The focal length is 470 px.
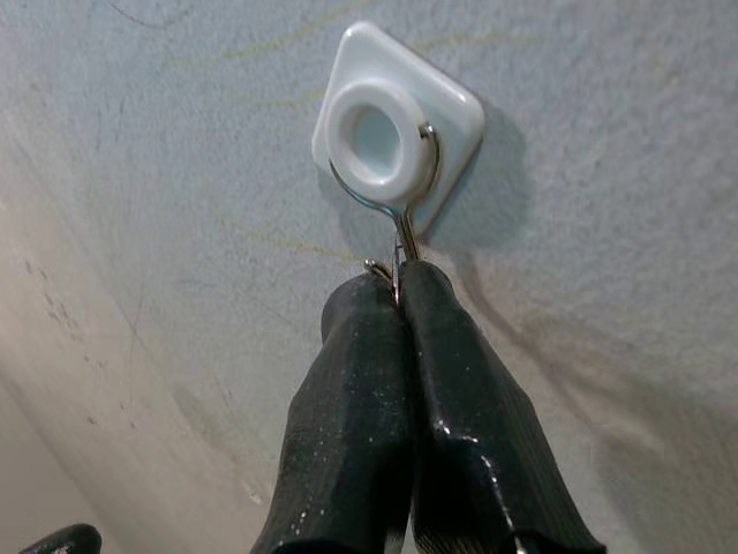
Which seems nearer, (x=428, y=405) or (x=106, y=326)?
(x=428, y=405)

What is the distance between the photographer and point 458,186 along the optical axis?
11.8cm

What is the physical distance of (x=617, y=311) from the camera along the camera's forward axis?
0.351ft

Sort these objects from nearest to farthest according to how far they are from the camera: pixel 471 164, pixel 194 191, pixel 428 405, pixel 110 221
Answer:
pixel 428 405, pixel 471 164, pixel 194 191, pixel 110 221

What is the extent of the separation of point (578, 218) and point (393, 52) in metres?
0.056

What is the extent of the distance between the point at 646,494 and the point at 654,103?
0.100 metres

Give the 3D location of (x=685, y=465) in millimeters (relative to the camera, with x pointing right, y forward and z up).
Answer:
(77, 113, -47)

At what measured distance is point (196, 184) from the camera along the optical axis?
0.194 metres

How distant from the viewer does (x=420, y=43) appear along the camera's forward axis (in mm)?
107

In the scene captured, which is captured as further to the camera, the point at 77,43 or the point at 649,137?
the point at 77,43

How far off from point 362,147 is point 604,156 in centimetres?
5.8

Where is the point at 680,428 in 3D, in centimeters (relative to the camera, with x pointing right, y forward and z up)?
(7.4, 11.0, -3.7)

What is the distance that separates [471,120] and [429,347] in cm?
6.0

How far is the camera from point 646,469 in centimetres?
12.0

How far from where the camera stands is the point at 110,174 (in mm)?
246

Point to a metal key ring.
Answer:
(399,208)

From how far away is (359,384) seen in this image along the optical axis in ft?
0.202

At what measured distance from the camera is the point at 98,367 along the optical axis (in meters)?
0.454
